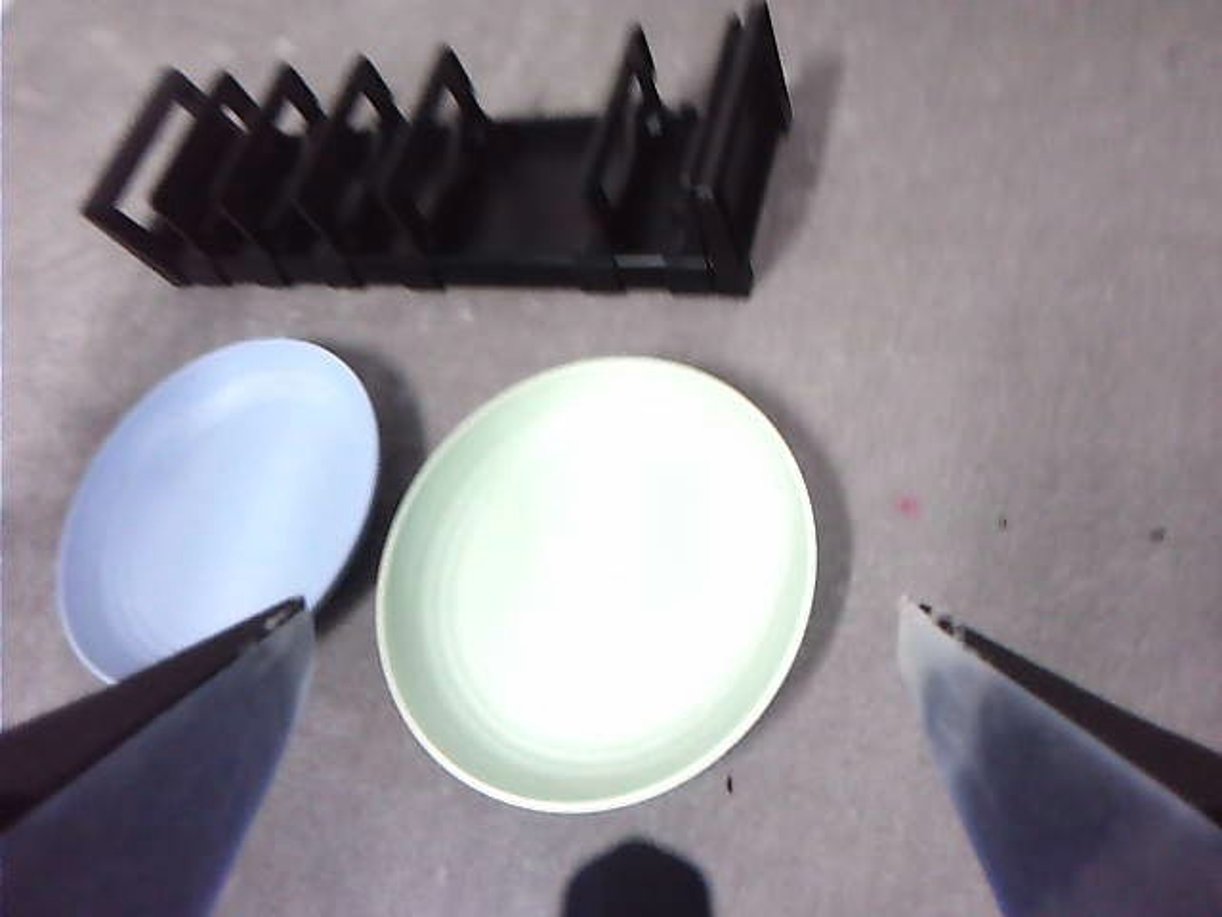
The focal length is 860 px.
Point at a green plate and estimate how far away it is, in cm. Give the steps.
Pixel: (596, 575)
Edges: (595, 360), (595, 810)
Apparent size = 810 - 360 = 450 px
Real size ~ 20.0 cm
Distance = focal length * real size / apparent size = 860 * 20.0 / 450 = 38.2 cm
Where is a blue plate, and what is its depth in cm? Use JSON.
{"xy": [216, 493], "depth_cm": 48.6}
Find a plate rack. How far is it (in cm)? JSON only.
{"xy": [442, 172], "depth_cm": 51.0}
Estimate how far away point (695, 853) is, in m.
0.33
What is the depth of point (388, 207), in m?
0.45
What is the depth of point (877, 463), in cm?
36.8
